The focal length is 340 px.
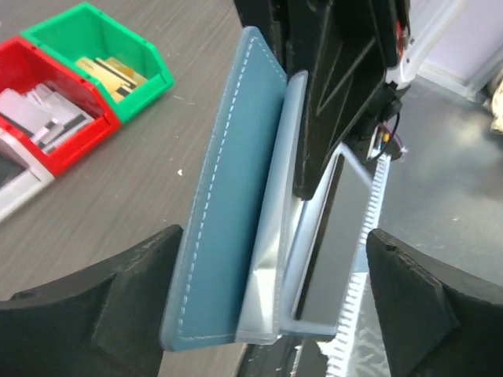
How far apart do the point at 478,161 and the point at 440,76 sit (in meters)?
0.238

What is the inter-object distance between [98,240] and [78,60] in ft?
1.055

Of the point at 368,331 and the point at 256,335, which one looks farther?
the point at 368,331

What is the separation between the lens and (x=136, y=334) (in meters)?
0.101

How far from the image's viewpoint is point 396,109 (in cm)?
54.6

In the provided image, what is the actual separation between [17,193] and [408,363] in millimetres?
483

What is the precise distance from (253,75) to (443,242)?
0.571 m

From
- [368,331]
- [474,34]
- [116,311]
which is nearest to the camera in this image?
[116,311]

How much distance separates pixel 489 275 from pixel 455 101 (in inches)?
16.37

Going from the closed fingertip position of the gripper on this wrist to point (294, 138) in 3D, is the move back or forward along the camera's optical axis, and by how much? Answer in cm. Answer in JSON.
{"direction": "back", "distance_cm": 2.3}

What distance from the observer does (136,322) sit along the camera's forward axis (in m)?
0.101

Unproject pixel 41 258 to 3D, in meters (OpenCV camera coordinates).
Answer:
(-0.261, 0.088, 0.445)

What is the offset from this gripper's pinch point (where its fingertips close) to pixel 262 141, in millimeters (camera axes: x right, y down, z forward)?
(-6, -35, -27)

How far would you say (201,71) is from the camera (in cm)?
64.9

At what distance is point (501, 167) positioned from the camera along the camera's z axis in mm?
678

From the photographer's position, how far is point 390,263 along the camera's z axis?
4.33 inches

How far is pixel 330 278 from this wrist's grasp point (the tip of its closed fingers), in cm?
4.8

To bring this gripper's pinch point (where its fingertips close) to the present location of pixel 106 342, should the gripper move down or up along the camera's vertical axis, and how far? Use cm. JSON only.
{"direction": "down", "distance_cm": 1.8}

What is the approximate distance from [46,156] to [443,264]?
0.489 metres

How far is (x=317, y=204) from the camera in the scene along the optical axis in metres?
0.157

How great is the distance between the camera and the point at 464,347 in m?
0.065

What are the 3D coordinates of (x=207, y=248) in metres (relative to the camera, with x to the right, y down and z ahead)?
(-0.012, 0.017, 0.098)

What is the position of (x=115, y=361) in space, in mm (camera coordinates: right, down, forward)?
(-34, 44, 88)

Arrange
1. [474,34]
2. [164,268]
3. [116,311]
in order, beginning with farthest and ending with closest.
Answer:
[474,34] > [164,268] > [116,311]

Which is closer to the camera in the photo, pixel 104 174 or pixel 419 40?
pixel 419 40

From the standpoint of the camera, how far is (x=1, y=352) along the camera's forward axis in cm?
5.8
